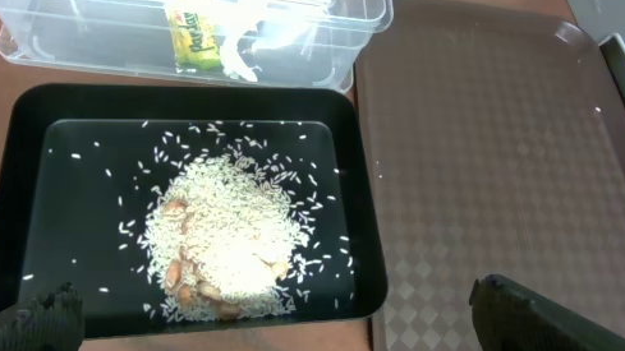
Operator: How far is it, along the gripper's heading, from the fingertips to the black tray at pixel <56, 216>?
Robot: It's 0.192 m.
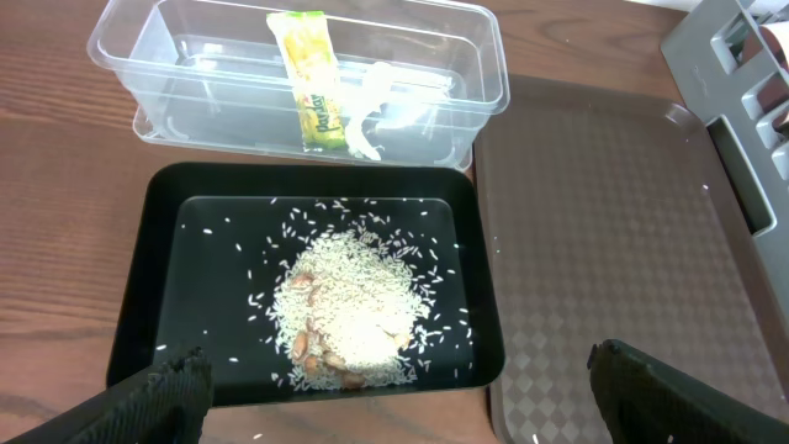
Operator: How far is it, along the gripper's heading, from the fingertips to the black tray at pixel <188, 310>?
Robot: It's 0.179 m.
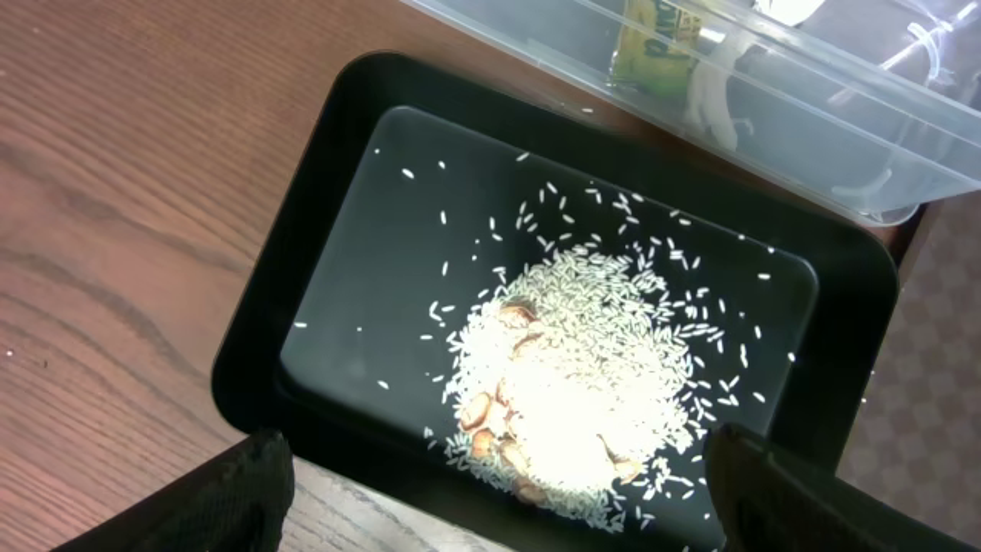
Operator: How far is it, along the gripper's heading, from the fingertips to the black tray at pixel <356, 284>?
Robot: It's 0.163 m.
